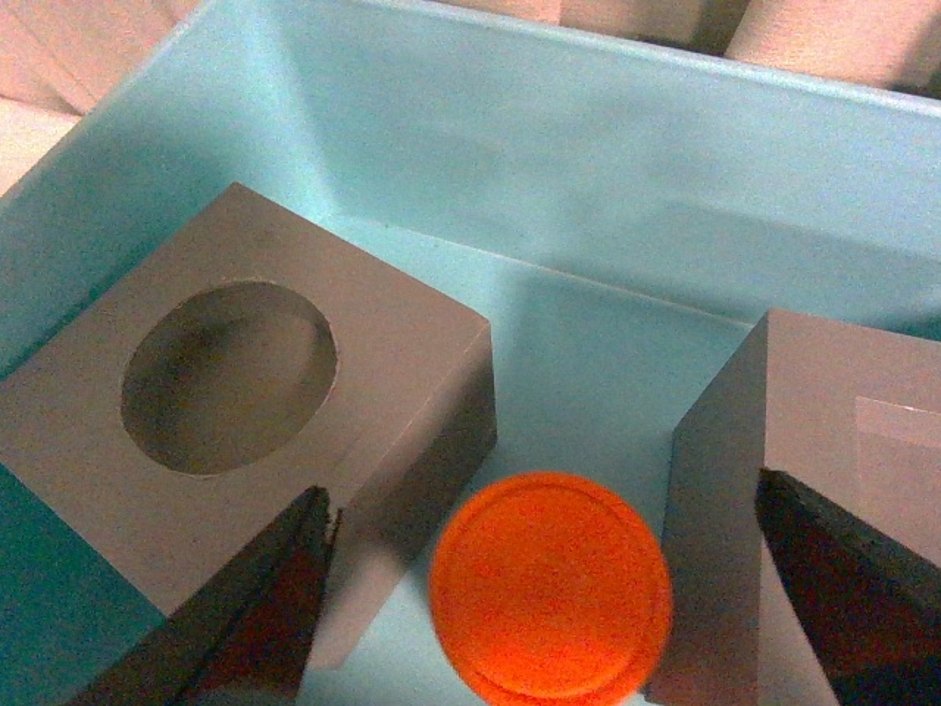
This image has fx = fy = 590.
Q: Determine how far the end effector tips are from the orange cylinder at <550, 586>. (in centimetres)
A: 3.0
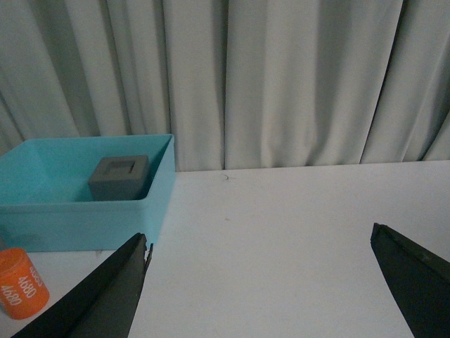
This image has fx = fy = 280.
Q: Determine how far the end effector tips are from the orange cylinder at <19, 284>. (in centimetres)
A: 36.1
